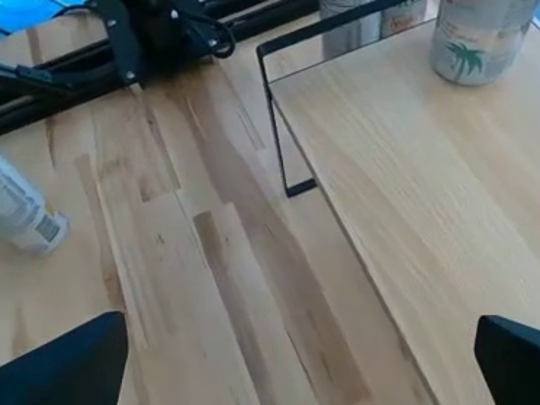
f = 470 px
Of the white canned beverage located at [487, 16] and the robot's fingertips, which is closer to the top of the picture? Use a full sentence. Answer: The white canned beverage located at [487, 16] is closer to the top edge than the robot's fingertips.
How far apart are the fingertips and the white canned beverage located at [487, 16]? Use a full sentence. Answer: Measured from the fingertips, the white canned beverage located at [487, 16] is 25.7 centimetres away.
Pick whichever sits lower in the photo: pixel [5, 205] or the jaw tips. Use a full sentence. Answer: The jaw tips are lower in the photo.
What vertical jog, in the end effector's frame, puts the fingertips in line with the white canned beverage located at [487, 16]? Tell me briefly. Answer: It's 8.8 centimetres up.
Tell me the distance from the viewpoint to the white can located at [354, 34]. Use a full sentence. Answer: The camera sees the white can located at [354, 34] at a depth of 37.0 centimetres.
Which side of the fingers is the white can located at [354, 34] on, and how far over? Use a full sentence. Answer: The TCP must translate sideways to align with the white can located at [354, 34], by 5.6 centimetres right.
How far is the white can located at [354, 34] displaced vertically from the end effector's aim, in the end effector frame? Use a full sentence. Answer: In the end effector frame, the vertical misalignment between the approach axis and the white can located at [354, 34] is 8.6 centimetres up.
